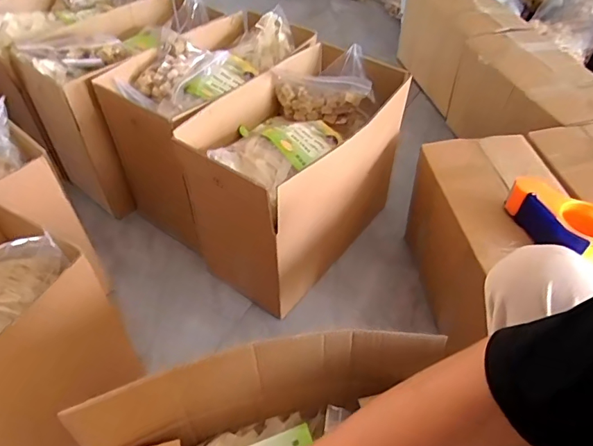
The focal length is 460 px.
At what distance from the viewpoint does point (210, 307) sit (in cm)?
110.5

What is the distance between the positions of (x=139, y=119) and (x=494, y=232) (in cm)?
63.4

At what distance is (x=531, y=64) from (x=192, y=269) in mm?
938

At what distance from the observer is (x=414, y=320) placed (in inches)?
38.51

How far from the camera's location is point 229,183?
28.02 inches

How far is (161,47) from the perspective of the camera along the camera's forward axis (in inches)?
37.77

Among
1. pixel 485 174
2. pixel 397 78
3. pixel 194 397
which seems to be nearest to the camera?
pixel 194 397

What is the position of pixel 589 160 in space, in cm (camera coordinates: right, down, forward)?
(54.5, -11.6, 84.6)

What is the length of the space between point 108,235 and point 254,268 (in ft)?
1.57

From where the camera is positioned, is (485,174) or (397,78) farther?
(397,78)

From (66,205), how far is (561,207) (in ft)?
2.55

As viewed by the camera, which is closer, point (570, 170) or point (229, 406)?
point (229, 406)

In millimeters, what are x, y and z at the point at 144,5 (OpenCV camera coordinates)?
(-352, -504, 1086)

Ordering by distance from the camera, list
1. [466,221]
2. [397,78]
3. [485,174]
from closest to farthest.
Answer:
[466,221], [485,174], [397,78]

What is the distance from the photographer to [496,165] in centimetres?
82.2

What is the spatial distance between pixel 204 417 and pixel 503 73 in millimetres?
972

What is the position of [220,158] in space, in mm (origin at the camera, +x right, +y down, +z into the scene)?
(-116, -99, 712)

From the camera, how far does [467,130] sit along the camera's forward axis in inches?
43.70

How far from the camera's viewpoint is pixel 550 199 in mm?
698

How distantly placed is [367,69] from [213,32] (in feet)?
1.21

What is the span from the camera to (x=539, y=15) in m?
1.52

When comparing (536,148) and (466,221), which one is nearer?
(466,221)

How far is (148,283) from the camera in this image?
1090 mm
